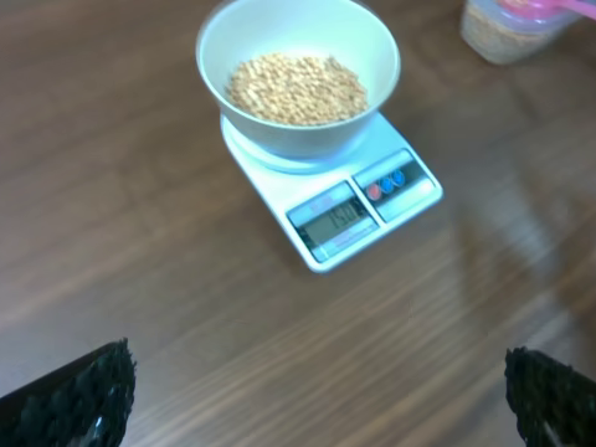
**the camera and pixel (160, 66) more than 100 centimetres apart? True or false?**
false

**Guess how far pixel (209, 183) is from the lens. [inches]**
Estimated at 15.7 inches.

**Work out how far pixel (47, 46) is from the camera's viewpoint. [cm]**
I'd estimate 48.0 centimetres.

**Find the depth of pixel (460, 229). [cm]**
Estimated at 37.6 centimetres.

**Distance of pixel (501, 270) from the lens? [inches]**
I'd say 14.1 inches.

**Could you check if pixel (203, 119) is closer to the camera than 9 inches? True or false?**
false

